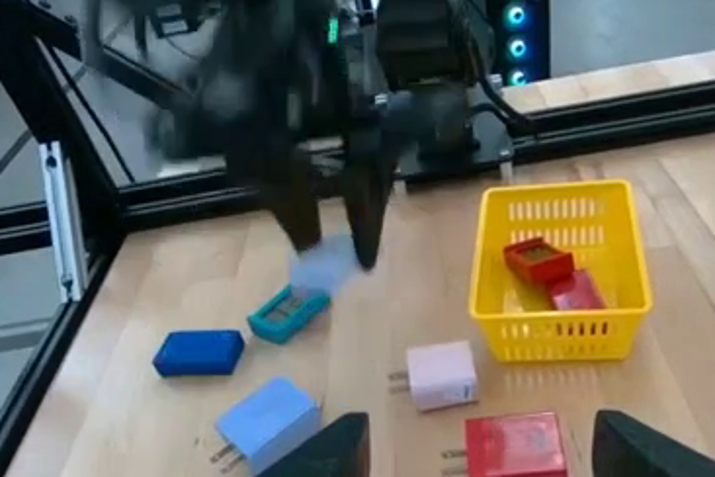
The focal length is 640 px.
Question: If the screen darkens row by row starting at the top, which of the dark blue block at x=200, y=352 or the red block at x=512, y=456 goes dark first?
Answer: the dark blue block

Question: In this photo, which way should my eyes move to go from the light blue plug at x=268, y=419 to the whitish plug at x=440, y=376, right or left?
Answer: right

